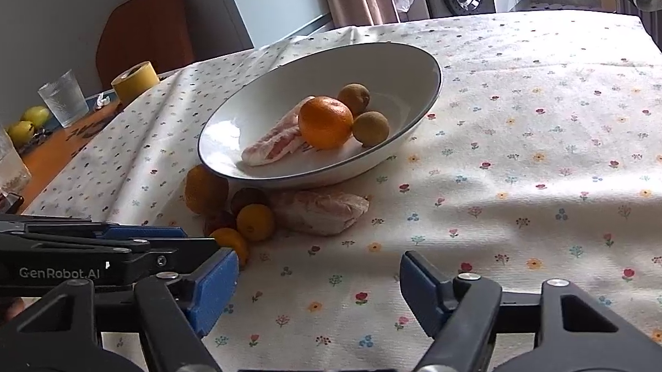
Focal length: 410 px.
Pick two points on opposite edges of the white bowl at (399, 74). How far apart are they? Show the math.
Physical size: about 19.3 cm
Edges: (206, 166), (440, 71)
Size in pixels = sqrt((440 - 206)^2 + (166 - 71)^2) = 253 px
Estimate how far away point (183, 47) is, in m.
1.155
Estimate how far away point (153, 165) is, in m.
0.413
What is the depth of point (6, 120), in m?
1.120
